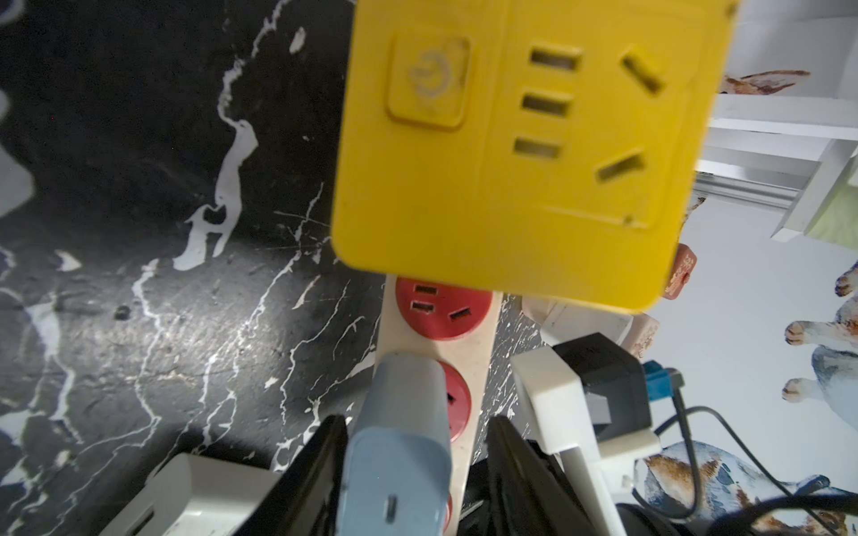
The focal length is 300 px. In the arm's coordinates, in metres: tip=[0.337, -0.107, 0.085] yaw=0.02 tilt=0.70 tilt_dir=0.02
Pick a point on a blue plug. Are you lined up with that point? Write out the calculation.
Blue plug: at (395, 464)
Where the gripper would land if lowered straight down: (317, 314)
Gap right in the picture ≈ -0.017 m (as if seen from straight overhead; perspective puts the point's pixel right of the landing spot)
Gap up in the picture ≈ 0.016 m (as if seen from straight overhead; perspective puts the point's pixel below the landing spot)
Picture right, in the arm's axes = (cos(yaw), sin(yaw)) = (cos(0.02), sin(0.02)) = (1.000, 0.020)
Picture up, in the arm's axes = (-sin(yaw), cos(yaw)) = (-0.020, 1.000)
Move = gap right * picture right + gap up * picture up = -0.017 * (1.000, 0.020) + 0.016 * (-0.020, 1.000) = (-0.017, 0.016) m
Target = tip + move = (0.337, -0.107) + (-0.017, 0.016) = (0.320, -0.091) m
Length of the move = sqrt((-0.017)^2 + 0.016^2) = 0.023 m
Lined up (within 0.02 m)? 0.023 >= 0.02, so no
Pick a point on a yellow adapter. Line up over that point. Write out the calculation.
Yellow adapter: at (510, 140)
Where the gripper would land if lowered straight down: (317, 314)
Gap right in the picture ≈ 0.008 m
Gap up in the picture ≈ 0.083 m
Picture right, in the arm's axes = (cos(yaw), sin(yaw)) = (cos(0.02), sin(0.02)) = (1.000, 0.020)
Picture up, in the arm's axes = (-sin(yaw), cos(yaw)) = (-0.020, 1.000)
Move = gap right * picture right + gap up * picture up = 0.008 * (1.000, 0.020) + 0.083 * (-0.020, 1.000) = (0.006, 0.083) m
Target = tip + move = (0.337, -0.107) + (0.006, 0.083) = (0.343, -0.024) m
Length of the move = sqrt(0.006^2 + 0.083^2) = 0.083 m
Lined up to begin with (within 0.02 m)? 0.083 >= 0.02, so no
